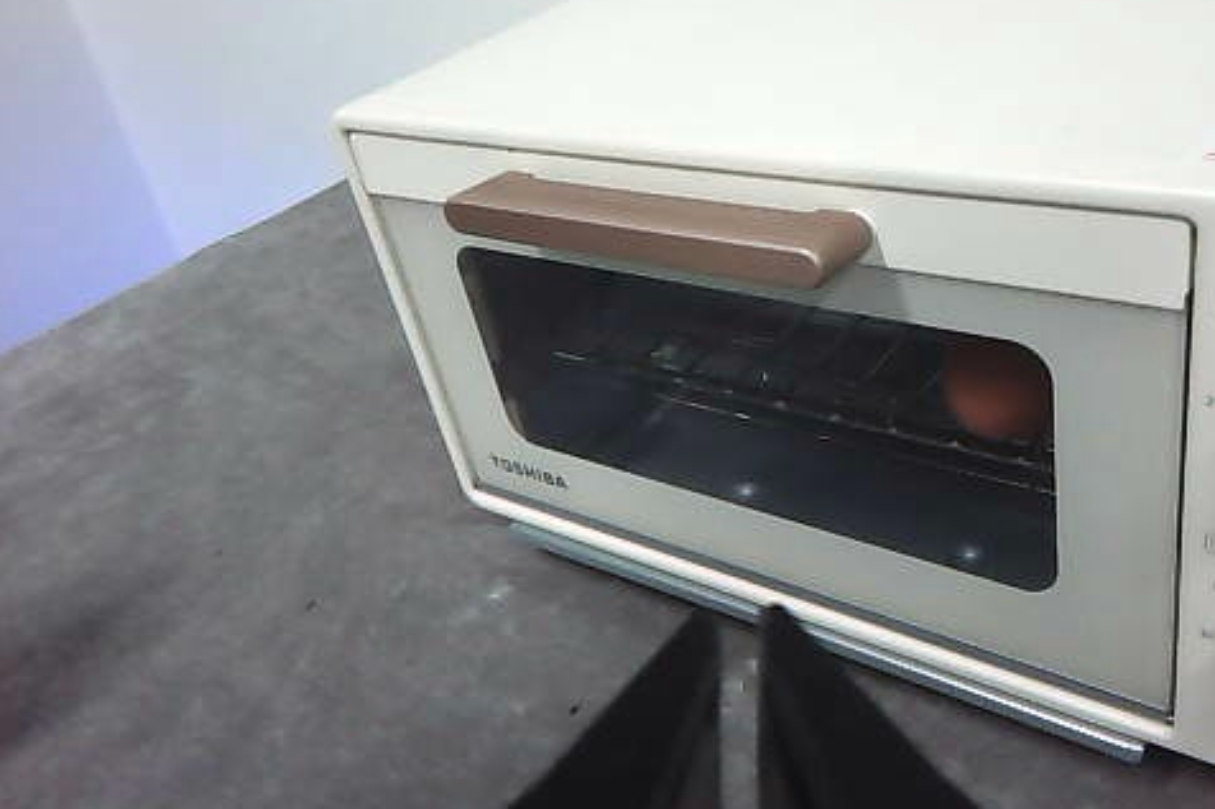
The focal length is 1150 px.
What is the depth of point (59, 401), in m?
0.698
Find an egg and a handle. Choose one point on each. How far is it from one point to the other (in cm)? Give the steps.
Egg: pixel (999, 384), depth ≈ 31.1 cm
Handle: pixel (795, 248), depth ≈ 28.7 cm
Difference across the image ≈ 6.6 cm
Depth difference = 31.1 − 28.7 = 2.4 cm
Straight-line distance = √(difference across the image² + depth difference²) = √(6.6² + 2.4²) = 7.0 cm
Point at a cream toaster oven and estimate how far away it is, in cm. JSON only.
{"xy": [1032, 317], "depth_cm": 29.0}
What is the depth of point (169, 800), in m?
0.416
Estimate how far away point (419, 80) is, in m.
0.421
